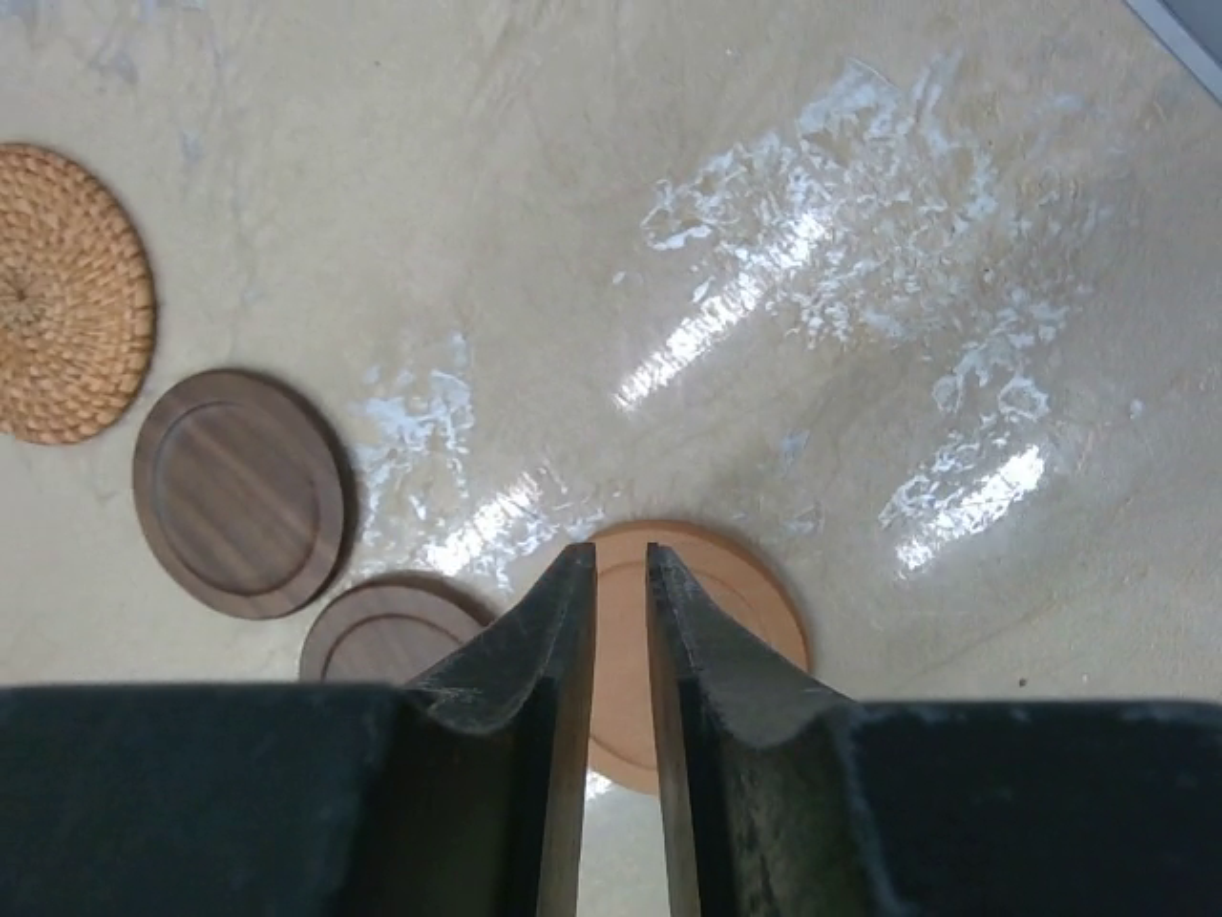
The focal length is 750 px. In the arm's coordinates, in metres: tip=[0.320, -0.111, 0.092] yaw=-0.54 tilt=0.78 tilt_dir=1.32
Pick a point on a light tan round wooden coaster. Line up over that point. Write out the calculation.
Light tan round wooden coaster: at (736, 581)
Going straight down, the gripper lands at: (696, 494)
Gap right in the picture ≈ 0.013 m
Gap up in the picture ≈ -0.025 m
Picture right, in the arm's axes = (cos(yaw), sin(yaw)) = (cos(-0.54), sin(-0.54)) = (0.858, -0.514)
Picture up, in the arm's axes = (-sin(yaw), cos(yaw)) = (0.514, 0.858)
Move = gap right × picture right + gap up × picture up = 0.013 × (0.858, -0.514) + (-0.025) × (0.514, 0.858) = (-0.002, -0.028) m
Goal = tip + move = (0.320, -0.111) + (-0.002, -0.028) = (0.318, -0.139) m
Length of the move = √((-0.002)² + (-0.028)²) = 0.028 m
Lined up before moving (within 0.02 m)? 0.028 ≥ 0.02, so no
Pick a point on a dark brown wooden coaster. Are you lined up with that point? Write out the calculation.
Dark brown wooden coaster: at (235, 476)
Going straight down, the gripper lands at: (696, 494)
Gap right in the picture ≈ -0.162 m
Gap up in the picture ≈ 0.001 m
Picture right, in the arm's axes = (cos(yaw), sin(yaw)) = (cos(-0.54), sin(-0.54)) = (0.858, -0.514)
Picture up, in the arm's axes = (-sin(yaw), cos(yaw)) = (0.514, 0.858)
Move = gap right × picture right + gap up × picture up = -0.162 × (0.858, -0.514) + 0.001 × (0.514, 0.858) = (-0.138, 0.084) m
Goal = tip + move = (0.320, -0.111) + (-0.138, 0.084) = (0.182, -0.027) m
Length of the move = √((-0.138)² + 0.084²) = 0.162 m
Lined up (within 0.02 m)? 0.162 ≥ 0.02, so no
